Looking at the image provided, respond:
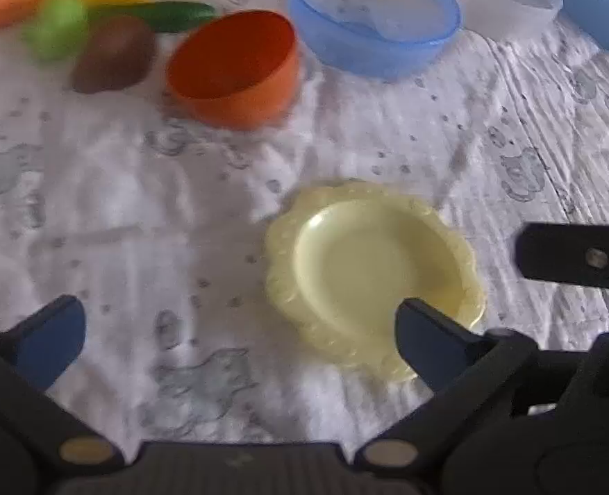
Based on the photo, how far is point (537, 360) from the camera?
94 millimetres

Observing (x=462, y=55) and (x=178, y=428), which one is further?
(x=462, y=55)

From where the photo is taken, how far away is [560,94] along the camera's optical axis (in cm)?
32.0

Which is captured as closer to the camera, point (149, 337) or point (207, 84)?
point (149, 337)

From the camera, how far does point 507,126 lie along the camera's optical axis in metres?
0.294

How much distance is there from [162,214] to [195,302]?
4.4 cm

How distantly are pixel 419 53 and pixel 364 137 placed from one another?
0.055m

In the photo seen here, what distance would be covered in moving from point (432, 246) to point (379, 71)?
0.346ft

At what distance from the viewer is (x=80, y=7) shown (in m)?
0.243

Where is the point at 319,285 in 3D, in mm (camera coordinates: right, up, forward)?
(6, -16, 212)

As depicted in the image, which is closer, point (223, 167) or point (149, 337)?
point (149, 337)

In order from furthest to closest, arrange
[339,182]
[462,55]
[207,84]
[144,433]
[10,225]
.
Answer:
[462,55]
[339,182]
[207,84]
[10,225]
[144,433]

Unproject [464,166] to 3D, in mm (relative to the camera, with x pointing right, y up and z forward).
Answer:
(87, 42, 268)

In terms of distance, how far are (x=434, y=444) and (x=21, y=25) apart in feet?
1.015

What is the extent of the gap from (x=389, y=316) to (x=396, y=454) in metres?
0.148

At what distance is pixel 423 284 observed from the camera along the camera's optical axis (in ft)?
0.734

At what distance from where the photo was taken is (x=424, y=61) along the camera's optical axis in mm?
275

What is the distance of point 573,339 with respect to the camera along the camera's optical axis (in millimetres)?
229

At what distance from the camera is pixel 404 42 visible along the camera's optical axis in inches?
9.60

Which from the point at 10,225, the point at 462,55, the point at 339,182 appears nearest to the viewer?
the point at 10,225

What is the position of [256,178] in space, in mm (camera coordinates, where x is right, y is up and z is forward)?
(-22, 32, 233)

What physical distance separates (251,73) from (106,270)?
106 millimetres

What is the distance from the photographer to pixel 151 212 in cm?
21.7
